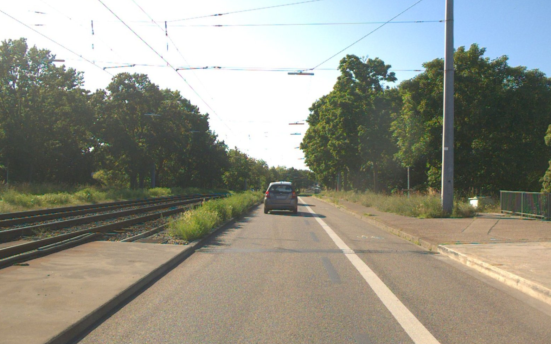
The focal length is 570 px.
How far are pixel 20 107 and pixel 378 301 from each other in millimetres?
55856

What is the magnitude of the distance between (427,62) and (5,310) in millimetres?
33468

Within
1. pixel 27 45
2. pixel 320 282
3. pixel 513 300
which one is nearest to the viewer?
pixel 513 300

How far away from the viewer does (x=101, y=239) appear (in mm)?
12293

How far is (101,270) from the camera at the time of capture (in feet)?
28.2

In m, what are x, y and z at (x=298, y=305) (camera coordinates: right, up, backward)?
(0.29, -1.57, -7.00)

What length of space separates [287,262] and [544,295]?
4573 mm

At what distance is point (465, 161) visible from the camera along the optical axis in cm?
3475

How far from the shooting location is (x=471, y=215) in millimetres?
23498

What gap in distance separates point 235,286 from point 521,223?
1360 cm

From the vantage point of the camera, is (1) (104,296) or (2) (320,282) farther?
(2) (320,282)

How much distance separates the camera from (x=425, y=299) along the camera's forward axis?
7.53m

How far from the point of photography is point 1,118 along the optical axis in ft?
174

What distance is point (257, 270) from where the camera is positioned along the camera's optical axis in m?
9.75

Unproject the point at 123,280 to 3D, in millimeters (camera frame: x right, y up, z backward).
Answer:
(-2089, -1421, -7909)

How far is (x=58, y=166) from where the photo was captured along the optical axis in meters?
59.9

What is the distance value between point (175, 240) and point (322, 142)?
133ft

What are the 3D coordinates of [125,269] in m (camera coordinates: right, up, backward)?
(-2.29, -1.42, -8.76)

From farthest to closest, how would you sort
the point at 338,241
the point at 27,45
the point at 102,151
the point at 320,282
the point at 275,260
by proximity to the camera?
the point at 102,151 → the point at 27,45 → the point at 338,241 → the point at 275,260 → the point at 320,282

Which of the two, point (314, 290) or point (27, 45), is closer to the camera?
point (314, 290)

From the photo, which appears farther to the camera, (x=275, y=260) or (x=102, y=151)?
(x=102, y=151)

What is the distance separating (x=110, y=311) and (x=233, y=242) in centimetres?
763

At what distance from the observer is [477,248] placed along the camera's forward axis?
12069mm
